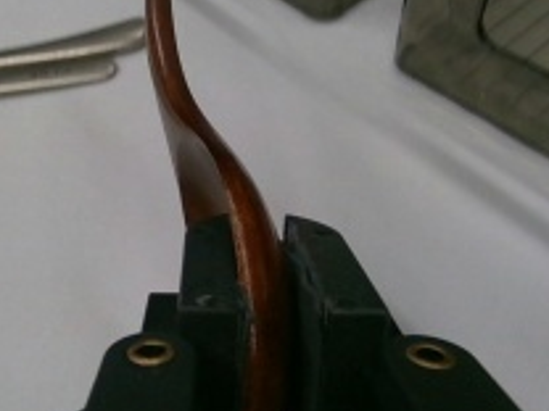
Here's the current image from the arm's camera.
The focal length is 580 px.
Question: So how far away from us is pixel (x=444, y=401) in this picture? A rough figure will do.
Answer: 6 cm

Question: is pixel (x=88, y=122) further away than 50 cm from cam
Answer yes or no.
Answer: no

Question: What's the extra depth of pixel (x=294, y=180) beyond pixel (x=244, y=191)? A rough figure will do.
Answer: 12 cm

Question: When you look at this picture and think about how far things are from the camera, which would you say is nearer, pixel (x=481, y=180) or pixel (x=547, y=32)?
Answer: pixel (x=481, y=180)

